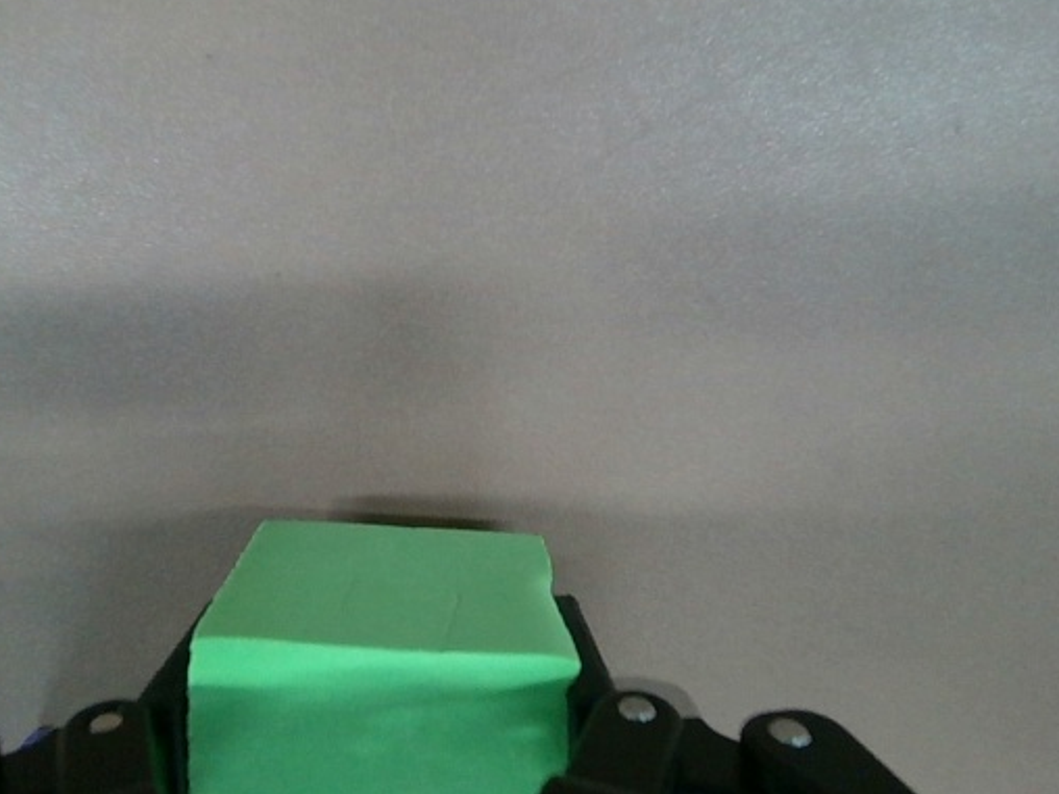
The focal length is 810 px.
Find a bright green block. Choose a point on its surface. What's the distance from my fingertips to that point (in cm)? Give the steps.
Where the fingertips would meet: pixel (391, 632), depth ≈ 16.4 cm
Bright green block: pixel (382, 670), depth ≈ 11.3 cm
Ahead = object depth - fingertip depth = 11.3 - 16.4 = -5.1 cm
Right of the fingertips ≈ 0.2 cm
Down from the fingertips ≈ -1.3 cm
Straight-line distance = √(ahead² + right² + down²) = √((-5.1)² + 0.2² + (-1.3)²) = 5.3 cm
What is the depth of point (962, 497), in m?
0.185
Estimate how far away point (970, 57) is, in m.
0.171
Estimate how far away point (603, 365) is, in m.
0.185
